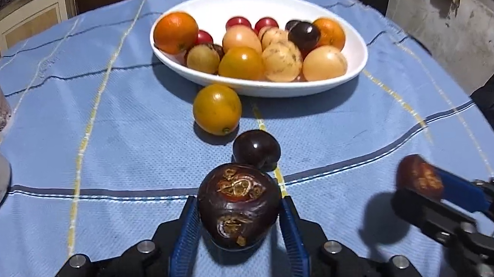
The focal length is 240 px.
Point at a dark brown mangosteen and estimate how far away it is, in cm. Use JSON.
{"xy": [238, 205], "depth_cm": 10.7}
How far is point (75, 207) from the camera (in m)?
0.14
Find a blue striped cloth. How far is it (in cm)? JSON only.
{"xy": [89, 130], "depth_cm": 18.8}
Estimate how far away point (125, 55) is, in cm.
26.7
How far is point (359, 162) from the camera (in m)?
0.18
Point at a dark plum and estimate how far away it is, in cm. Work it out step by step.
Pixel: (256, 149)
Opposite edges: (233, 141), (280, 157)
Size in the image = sqrt((280 - 233)^2 + (157 - 141)^2) = 50 px
Real size: about 3.3 cm
Distance from the camera = focal length * real size / size in the image = 240 * 3.3 / 50 = 15.8 cm
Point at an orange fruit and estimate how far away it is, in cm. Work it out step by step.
Pixel: (217, 109)
Opposite edges: (193, 102), (241, 117)
Size in the image = sqrt((241 - 193)^2 + (117 - 102)^2) = 50 px
Real size: about 3.7 cm
Distance from the camera = focal length * real size / size in the image = 240 * 3.7 / 50 = 17.8 cm
